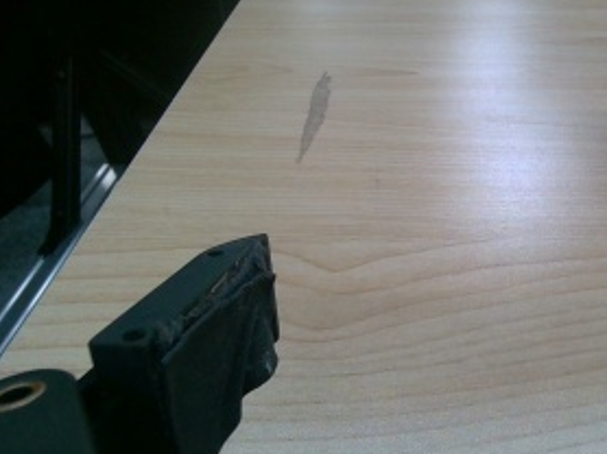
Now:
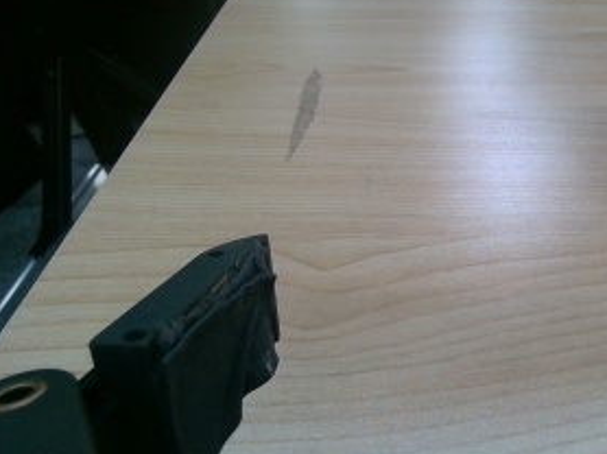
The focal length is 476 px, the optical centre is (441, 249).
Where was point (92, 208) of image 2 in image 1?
[107, 209]
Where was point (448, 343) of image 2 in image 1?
[457, 345]
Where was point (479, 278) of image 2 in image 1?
[487, 281]
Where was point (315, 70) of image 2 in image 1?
[325, 74]
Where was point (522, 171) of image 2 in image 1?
[530, 175]
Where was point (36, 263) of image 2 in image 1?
[44, 261]
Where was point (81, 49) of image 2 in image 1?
[92, 50]
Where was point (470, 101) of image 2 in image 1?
[478, 105]
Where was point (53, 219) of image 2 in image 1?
[62, 218]
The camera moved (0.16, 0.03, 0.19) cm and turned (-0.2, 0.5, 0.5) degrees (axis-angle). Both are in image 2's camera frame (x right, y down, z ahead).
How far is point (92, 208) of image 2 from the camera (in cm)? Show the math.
Match in image 1: (107, 209)
Lens distortion: small
Corrected for the turn = (107, 209) rotated by (0.2, -0.5, -0.5) degrees = (100, 210)
Disparity in x = 100 − 92 = 8 px, too small to triangulate
Depth by eye ≈ 18.0 cm
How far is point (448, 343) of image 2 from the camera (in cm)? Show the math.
Match in image 1: (457, 345)
Lens distortion: small
Corrected for the turn = (457, 345) rotated by (0.2, -0.5, -0.5) degrees = (454, 343)
Disparity in x = 454 − 448 = 6 px, too small to triangulate
Depth by eye ≈ 14.7 cm
